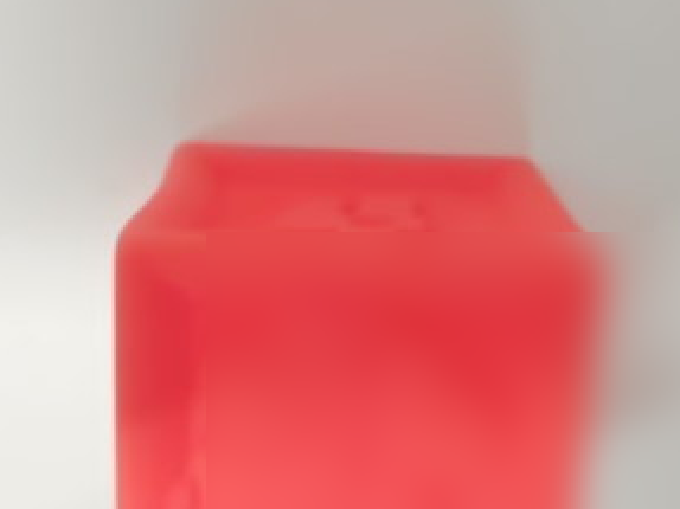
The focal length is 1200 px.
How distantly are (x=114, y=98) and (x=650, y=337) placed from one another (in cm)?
9.0

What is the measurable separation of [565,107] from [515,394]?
0.186ft

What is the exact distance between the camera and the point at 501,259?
0.134 metres

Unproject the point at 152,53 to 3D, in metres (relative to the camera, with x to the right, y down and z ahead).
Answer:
(-0.027, -0.030, 0.177)

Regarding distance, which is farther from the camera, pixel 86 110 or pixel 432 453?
pixel 86 110

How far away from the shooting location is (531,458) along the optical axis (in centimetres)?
14.0

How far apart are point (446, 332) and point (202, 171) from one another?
0.180 ft

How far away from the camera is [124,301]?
0.135 m

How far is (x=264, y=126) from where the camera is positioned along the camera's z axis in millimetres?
180

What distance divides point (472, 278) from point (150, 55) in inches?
2.69

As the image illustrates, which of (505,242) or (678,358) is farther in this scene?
(678,358)

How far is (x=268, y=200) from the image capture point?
0.544 feet

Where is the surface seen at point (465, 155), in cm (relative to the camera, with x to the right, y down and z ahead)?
(1.9, -1.5, 18.0)

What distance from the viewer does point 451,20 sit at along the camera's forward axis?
17.5 centimetres

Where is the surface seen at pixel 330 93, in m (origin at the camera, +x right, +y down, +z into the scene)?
(-0.001, -0.024, 0.178)

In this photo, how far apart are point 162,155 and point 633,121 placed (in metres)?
0.071

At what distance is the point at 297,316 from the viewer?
0.136m

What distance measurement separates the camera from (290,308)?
135 millimetres

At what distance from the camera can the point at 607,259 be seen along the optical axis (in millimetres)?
184

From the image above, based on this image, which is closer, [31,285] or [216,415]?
[216,415]

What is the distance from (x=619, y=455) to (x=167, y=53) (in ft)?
0.313
